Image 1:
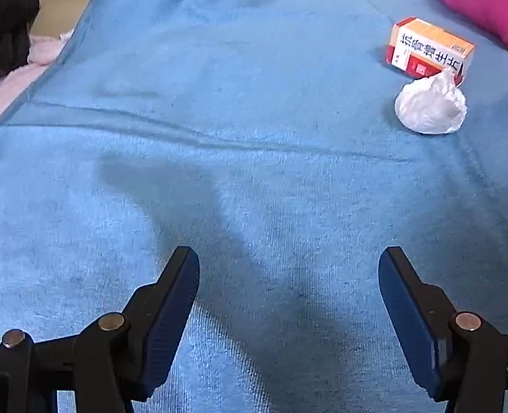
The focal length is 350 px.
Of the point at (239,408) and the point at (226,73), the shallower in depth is the point at (239,408).
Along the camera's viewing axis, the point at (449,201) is 0.217 metres out.
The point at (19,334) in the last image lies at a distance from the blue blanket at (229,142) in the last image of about 0.236 metres.
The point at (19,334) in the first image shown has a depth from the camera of 0.071 metres.
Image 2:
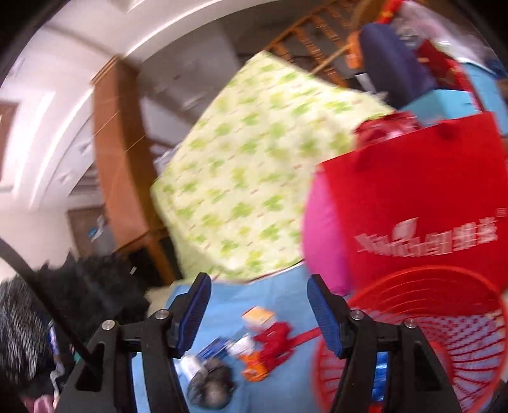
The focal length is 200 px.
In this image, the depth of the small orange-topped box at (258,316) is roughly 0.447 metres.
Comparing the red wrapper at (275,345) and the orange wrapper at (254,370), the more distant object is the red wrapper.
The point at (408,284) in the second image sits 0.209 metres from the camera.
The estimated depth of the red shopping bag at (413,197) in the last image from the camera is 0.189 metres.
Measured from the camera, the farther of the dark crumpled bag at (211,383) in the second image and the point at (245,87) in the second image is the point at (245,87) in the second image.
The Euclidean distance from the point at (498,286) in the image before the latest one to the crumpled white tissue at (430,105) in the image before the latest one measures 0.146 metres.
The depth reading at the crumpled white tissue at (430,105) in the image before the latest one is 0.237 metres.
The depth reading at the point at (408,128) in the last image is 0.314 metres.
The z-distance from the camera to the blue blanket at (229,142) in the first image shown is 0.286 metres.
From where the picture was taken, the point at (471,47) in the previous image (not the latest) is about 0.276 metres away.
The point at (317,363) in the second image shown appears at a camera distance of 0.156 metres.
